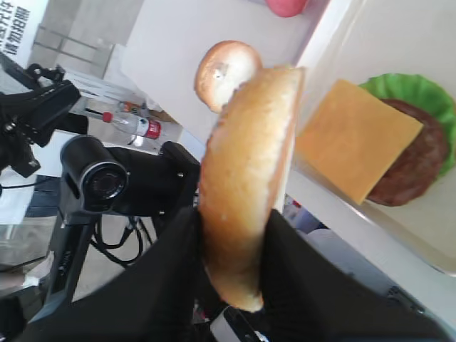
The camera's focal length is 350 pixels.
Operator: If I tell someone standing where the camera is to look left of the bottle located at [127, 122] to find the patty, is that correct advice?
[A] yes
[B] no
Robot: B
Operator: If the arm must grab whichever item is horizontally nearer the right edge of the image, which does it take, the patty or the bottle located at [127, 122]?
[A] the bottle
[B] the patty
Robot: B
